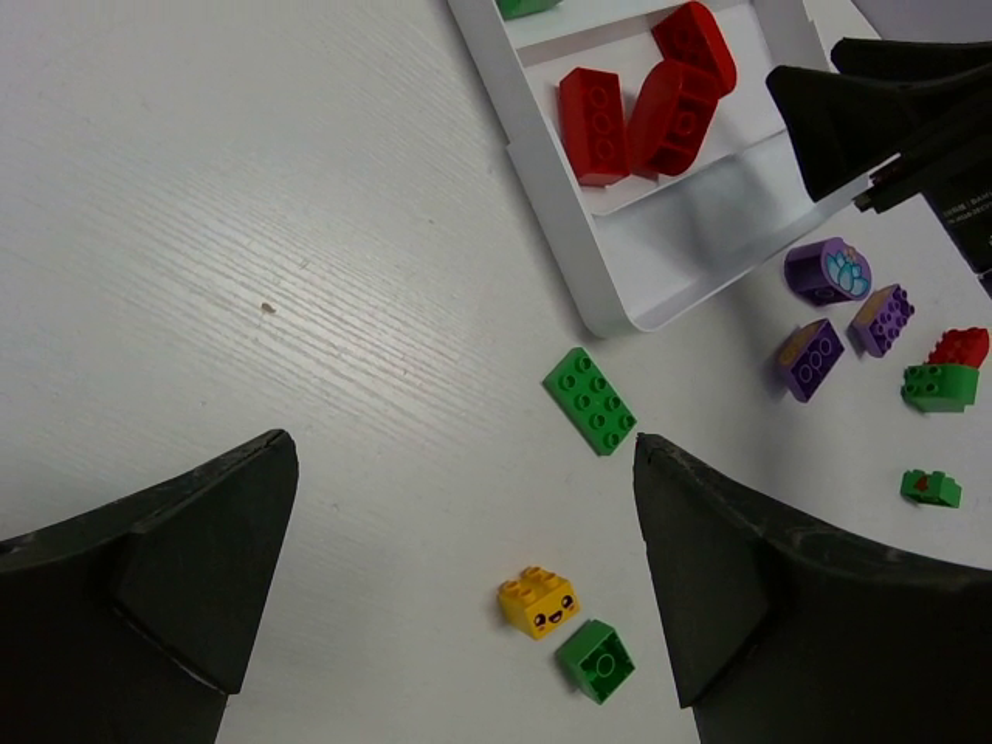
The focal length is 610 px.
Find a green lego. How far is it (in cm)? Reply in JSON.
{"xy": [577, 383], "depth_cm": 36.8}
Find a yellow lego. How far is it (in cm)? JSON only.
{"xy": [538, 600], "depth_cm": 32.6}
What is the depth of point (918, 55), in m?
0.335
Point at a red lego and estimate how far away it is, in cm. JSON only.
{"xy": [591, 99], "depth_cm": 36.2}
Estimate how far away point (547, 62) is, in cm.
37.5
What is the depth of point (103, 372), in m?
0.266
